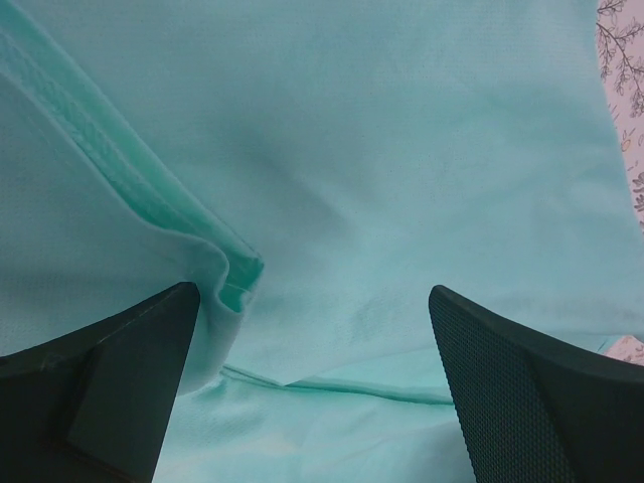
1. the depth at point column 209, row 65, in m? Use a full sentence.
The range from the camera to point column 209, row 65 is 0.126m.
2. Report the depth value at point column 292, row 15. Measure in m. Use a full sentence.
The estimated depth of point column 292, row 15 from the camera is 0.129m.
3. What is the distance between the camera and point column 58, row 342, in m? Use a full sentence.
The distance from the camera to point column 58, row 342 comes out to 0.088m.
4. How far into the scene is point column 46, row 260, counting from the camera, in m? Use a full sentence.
Point column 46, row 260 is at a depth of 0.134m.
